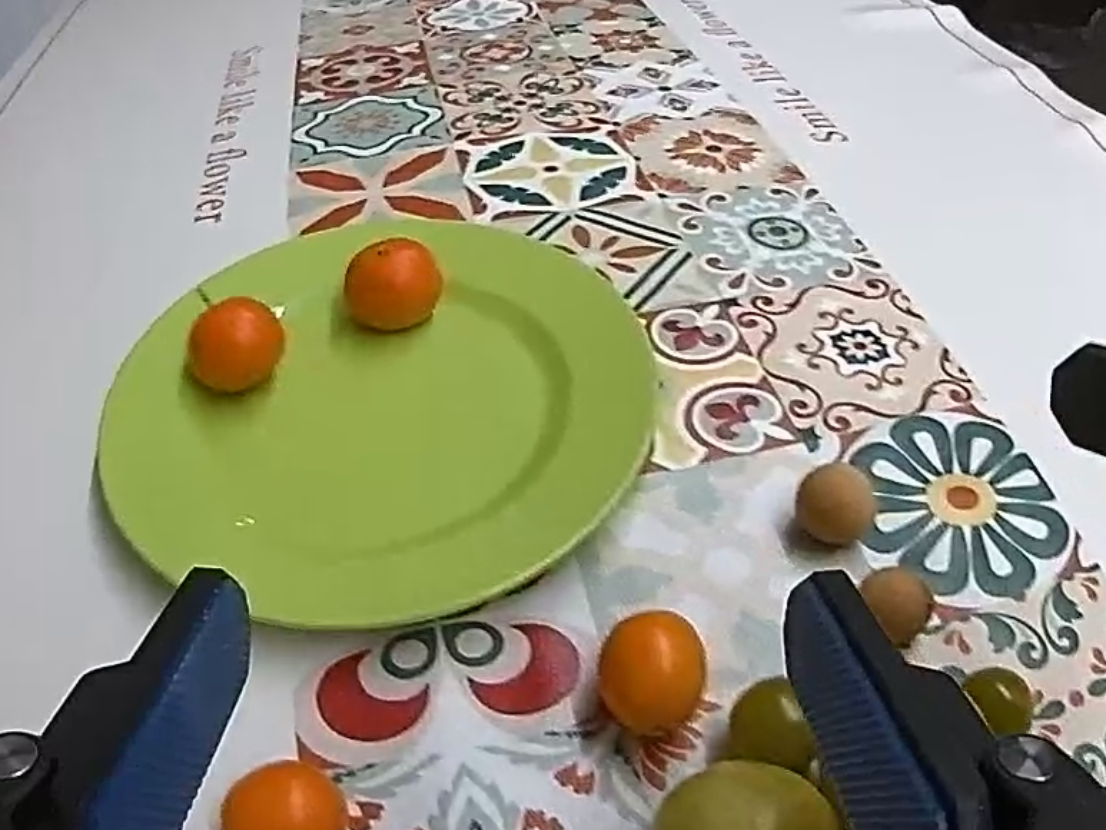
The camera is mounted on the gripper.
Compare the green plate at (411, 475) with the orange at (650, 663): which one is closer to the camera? It looks like the orange is nearer.
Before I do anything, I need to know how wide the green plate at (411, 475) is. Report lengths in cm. My estimate is 21.5cm.
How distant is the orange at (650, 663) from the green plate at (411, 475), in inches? Somewhere around 4.8in.
